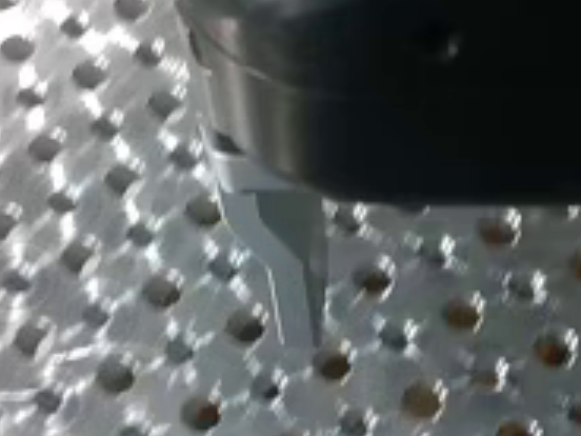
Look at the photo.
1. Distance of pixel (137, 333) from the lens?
Looks like 20.4 cm.
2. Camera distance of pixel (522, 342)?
Depth: 18.6 cm.
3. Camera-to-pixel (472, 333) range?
I'd estimate 18.9 cm.
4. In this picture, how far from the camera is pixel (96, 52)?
23.2 cm, roughly.
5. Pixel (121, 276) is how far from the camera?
Roughly 21.0 cm from the viewpoint.
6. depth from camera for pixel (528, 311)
18.8 cm or so.
